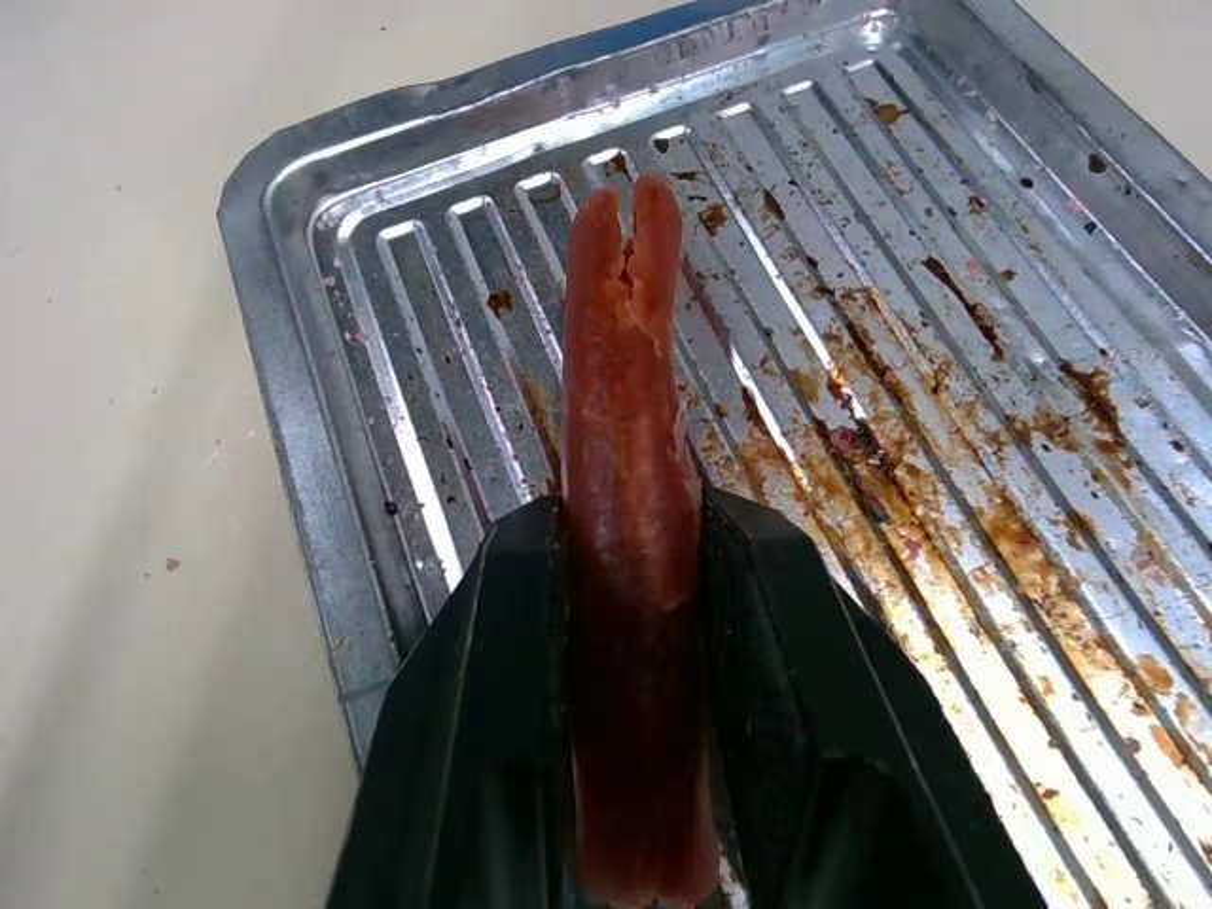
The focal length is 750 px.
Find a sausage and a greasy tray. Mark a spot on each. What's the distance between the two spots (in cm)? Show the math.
Sausage: pixel (633, 497), depth ≈ 8.7 cm
Greasy tray: pixel (944, 313), depth ≈ 11.4 cm
Gap across the image ≈ 5.6 cm
Depth gap = 11.4 - 8.7 = 2.7 cm
Total distance = √(gap across the image² + depth gap²) = √(5.6² + 2.7²) = 6.2 cm
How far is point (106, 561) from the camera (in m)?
0.109
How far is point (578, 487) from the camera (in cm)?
9.0
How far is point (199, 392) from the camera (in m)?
0.118
